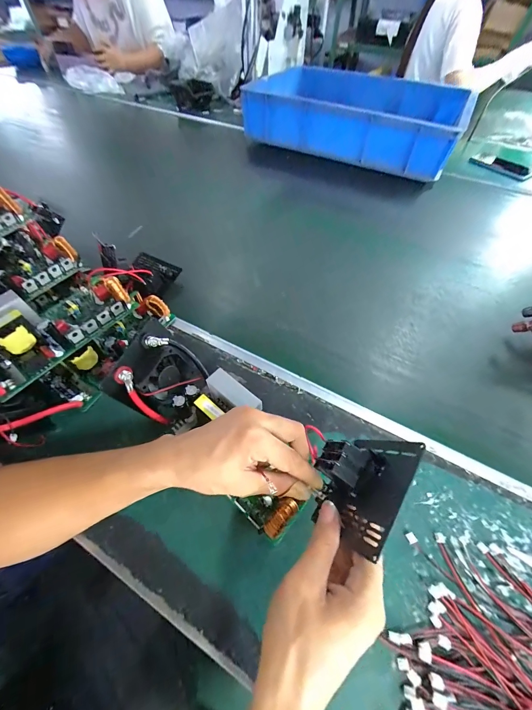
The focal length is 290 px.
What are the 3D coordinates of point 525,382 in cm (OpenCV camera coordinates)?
(37.6, 3.9, 41.4)

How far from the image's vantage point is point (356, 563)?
204 millimetres

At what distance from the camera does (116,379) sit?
1.030ft

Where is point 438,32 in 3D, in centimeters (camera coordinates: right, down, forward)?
(58.6, -109.2, 96.9)

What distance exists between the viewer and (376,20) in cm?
163.4

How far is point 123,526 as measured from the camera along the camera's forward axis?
0.298m

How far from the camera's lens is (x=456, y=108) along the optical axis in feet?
2.839

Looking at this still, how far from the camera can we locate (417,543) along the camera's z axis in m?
0.292

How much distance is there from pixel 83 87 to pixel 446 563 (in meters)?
1.978

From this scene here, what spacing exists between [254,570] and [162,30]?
1695mm

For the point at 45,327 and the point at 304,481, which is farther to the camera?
the point at 45,327

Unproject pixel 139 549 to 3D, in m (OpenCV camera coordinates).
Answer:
(-0.128, 0.197, 0.289)

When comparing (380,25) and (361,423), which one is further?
(380,25)

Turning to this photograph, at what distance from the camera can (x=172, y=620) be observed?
258 mm

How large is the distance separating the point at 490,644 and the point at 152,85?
1.684 m

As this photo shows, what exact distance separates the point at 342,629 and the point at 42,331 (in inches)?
15.55

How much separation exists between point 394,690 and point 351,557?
136 mm

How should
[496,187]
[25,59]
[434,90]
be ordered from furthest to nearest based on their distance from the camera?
1. [25,59]
2. [434,90]
3. [496,187]

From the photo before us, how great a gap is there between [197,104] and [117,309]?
3.341ft

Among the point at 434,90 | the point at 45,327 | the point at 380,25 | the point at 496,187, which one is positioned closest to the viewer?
the point at 45,327

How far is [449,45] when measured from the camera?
3.288 feet

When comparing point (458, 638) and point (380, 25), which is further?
point (380, 25)

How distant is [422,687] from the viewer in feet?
0.758
